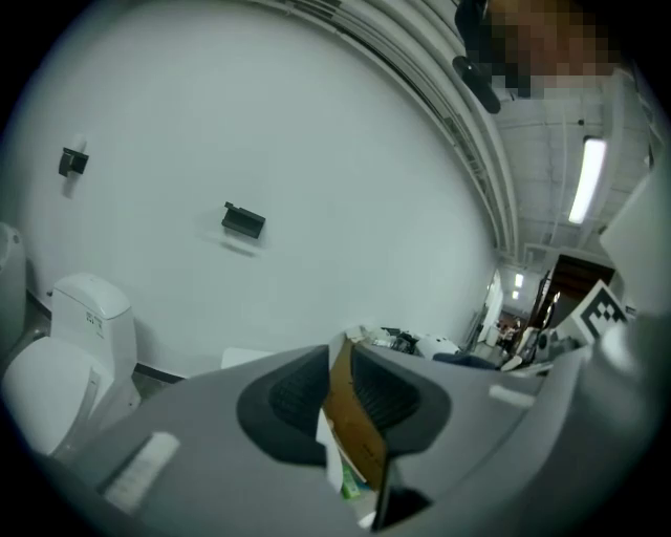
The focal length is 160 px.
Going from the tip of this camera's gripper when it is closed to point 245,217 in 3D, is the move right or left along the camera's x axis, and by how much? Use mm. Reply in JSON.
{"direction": "left", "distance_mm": 410}

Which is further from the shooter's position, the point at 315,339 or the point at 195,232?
the point at 315,339

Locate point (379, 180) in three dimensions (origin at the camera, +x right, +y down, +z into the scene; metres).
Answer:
(0.244, -0.547, 0.892)

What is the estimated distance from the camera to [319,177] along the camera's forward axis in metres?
0.732

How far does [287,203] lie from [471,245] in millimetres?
2241

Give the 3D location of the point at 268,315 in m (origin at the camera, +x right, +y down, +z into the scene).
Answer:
(-0.375, 0.246, 0.778)

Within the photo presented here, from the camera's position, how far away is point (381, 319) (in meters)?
1.165

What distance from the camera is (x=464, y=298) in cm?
203.3

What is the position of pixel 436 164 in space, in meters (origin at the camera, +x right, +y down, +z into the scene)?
(0.859, -0.931, 1.120)

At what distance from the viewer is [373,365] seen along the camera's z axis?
3.37 inches

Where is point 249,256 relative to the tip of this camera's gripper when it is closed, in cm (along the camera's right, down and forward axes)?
(-43.2, -11.2, 56.8)

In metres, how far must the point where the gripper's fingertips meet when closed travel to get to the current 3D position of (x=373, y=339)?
0.956

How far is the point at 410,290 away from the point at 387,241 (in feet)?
1.683

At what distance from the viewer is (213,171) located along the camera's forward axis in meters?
0.515

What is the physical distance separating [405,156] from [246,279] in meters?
1.273

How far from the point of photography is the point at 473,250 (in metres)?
1.799

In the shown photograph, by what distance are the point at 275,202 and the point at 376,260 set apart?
27.10 inches

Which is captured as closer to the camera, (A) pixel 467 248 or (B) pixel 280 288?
(B) pixel 280 288

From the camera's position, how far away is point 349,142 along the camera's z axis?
2.458 ft

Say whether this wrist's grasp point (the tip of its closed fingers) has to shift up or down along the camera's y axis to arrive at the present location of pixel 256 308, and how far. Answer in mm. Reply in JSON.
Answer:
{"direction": "down", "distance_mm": 152}

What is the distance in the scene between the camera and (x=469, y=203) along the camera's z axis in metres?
1.547

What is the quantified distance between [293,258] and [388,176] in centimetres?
78.7

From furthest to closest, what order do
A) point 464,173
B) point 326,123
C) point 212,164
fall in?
point 464,173 > point 326,123 > point 212,164

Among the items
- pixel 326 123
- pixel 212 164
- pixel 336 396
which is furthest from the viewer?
pixel 336 396

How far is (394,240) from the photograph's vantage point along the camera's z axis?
105.2cm

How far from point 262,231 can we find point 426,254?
4.098 ft

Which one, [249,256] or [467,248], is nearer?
[249,256]
